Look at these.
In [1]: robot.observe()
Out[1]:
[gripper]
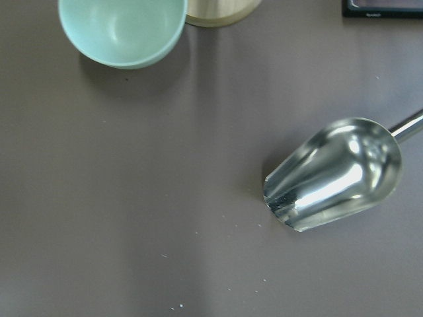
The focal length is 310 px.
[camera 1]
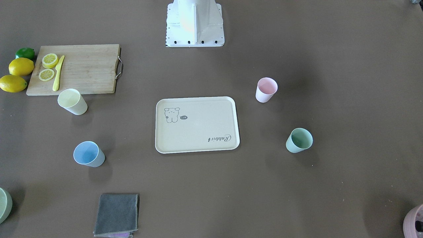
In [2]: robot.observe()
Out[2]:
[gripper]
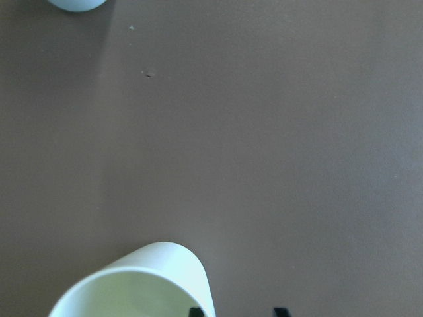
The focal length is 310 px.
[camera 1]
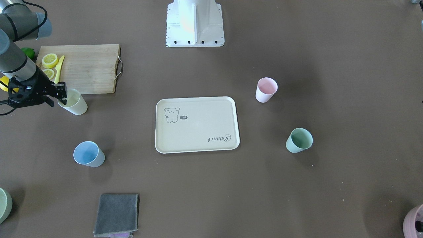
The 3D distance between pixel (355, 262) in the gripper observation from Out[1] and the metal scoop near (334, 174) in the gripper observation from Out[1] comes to 112 millimeters.
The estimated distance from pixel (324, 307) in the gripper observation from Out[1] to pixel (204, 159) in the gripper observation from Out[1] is 222 millimeters.
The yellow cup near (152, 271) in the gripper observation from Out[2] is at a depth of 151 millimeters.
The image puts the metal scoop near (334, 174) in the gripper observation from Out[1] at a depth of 333 millimeters.
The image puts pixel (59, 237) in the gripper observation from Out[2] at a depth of 210 millimeters.
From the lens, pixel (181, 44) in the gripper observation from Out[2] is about 210 millimeters away.
